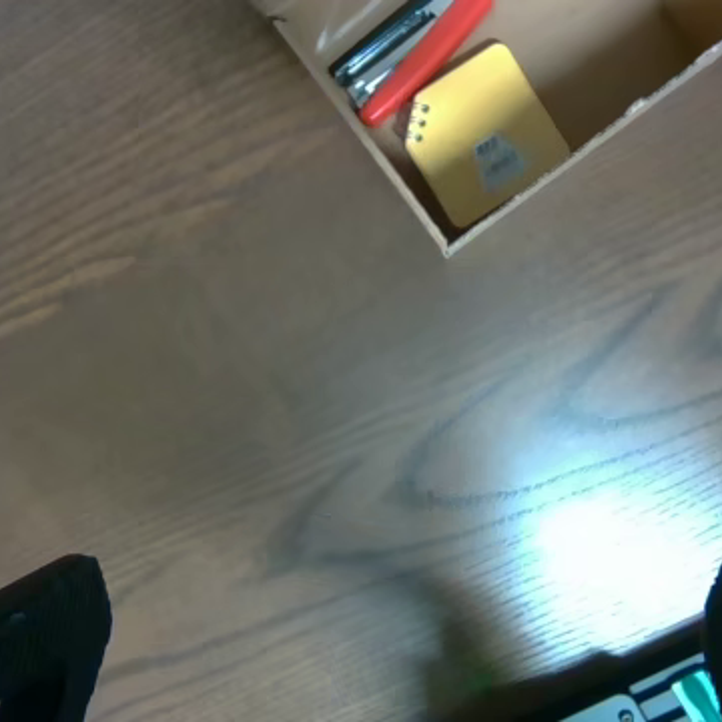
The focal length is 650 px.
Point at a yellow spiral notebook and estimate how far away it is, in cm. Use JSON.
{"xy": [486, 143], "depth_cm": 38.2}
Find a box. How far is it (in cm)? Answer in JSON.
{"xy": [606, 51], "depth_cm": 38.0}
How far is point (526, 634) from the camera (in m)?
0.427
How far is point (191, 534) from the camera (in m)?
0.439
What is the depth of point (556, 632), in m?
0.425
